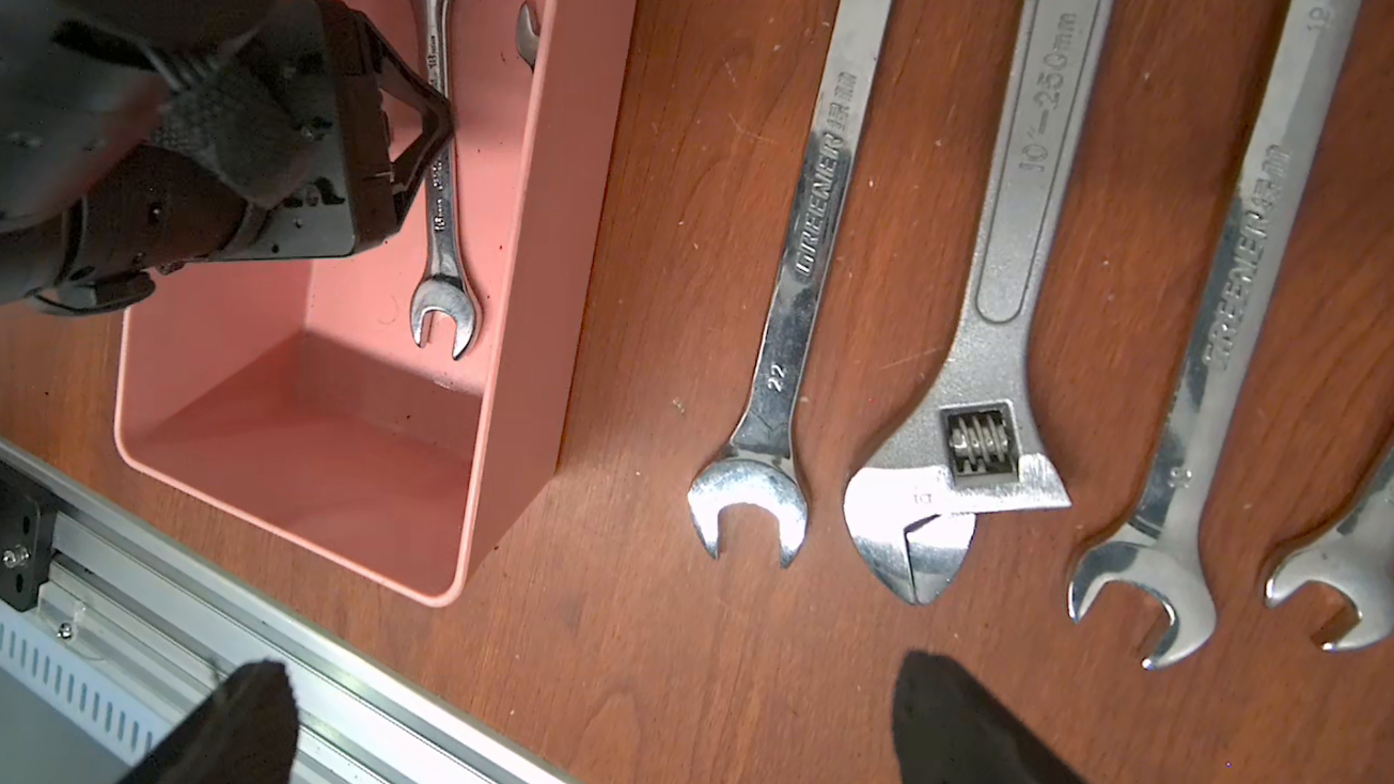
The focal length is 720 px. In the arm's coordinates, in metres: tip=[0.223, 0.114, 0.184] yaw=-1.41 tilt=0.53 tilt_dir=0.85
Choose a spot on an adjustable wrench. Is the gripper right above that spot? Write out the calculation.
Adjustable wrench: pixel (957, 464)
Where the gripper would land: (784, 422)
Error right in the picture ~ 0.056 m
Error up in the picture ~ -0.007 m
Picture right, in the arm's axes = (cos(yaw), sin(yaw)) = (cos(-1.41), sin(-1.41)) = (0.160, -0.987)
Picture up, in the arm's axes = (-sin(yaw), cos(yaw)) = (0.987, 0.160)
Move = error right * picture right + error up * picture up = 0.056 * (0.160, -0.987) + (-0.007) * (0.987, 0.160) = (0.002, -0.056) m
Goal = tip + move = (0.223, 0.114) + (0.002, -0.056) = (0.225, 0.058) m
Distance to move = sqrt(0.002**2 + (-0.056)**2) = 0.056 m
Lined up (within 0.02 m)? 0.056 >= 0.02, so no
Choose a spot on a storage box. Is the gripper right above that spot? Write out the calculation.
Storage box: pixel (373, 447)
Where the gripper would land: (784, 422)
Error right in the picture ~ -0.170 m
Error up in the picture ~ -0.022 m
Picture right, in the arm's axes = (cos(yaw), sin(yaw)) = (cos(-1.41), sin(-1.41)) = (0.160, -0.987)
Picture up, in the arm's axes = (-sin(yaw), cos(yaw)) = (0.987, 0.160)
Move = error right * picture right + error up * picture up = -0.170 * (0.160, -0.987) + (-0.022) * (0.987, 0.160) = (-0.049, 0.164) m
Goal = tip + move = (0.223, 0.114) + (-0.049, 0.164) = (0.174, 0.278) m
Distance to move = sqrt((-0.049)**2 + 0.164**2) = 0.171 m
Lined up (within 0.02 m)? 0.171 >= 0.02, so no
